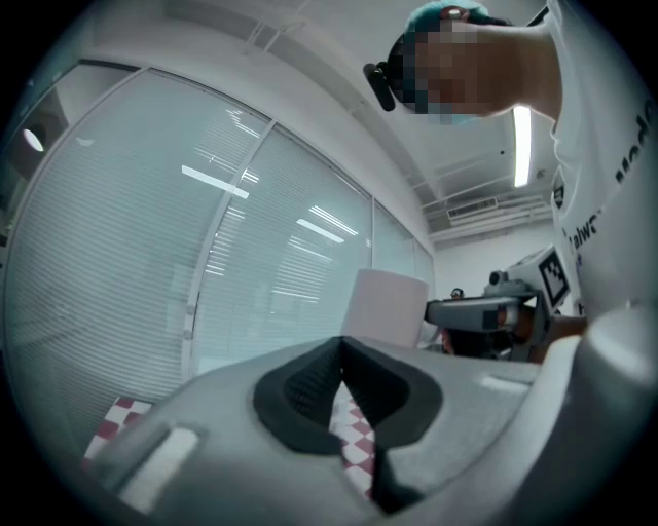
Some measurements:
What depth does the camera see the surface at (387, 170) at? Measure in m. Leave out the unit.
2.10
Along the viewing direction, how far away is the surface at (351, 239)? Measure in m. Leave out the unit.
1.27
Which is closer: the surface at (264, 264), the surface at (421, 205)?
surface at (264, 264)
